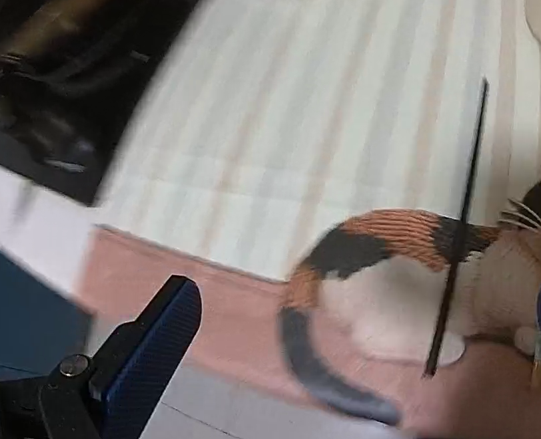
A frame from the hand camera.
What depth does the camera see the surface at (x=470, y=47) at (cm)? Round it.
About 32 cm.
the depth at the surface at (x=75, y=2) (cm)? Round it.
About 34 cm.
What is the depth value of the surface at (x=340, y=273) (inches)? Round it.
About 12 in.
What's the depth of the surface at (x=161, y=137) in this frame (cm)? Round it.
About 40 cm.
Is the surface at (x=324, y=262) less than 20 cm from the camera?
No.
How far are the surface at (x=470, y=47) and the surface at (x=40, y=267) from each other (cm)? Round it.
About 50 cm.
